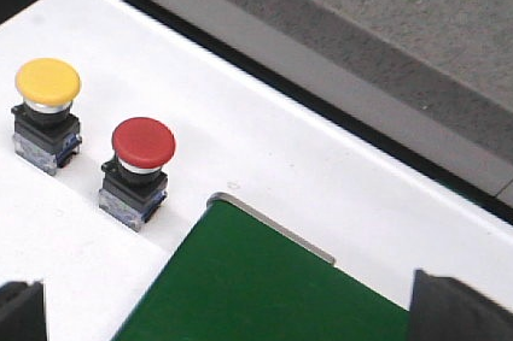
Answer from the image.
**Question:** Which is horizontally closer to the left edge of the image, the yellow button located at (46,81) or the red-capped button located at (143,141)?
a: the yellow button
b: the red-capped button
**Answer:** a

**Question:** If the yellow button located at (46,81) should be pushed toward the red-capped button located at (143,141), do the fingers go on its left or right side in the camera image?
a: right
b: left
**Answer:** b

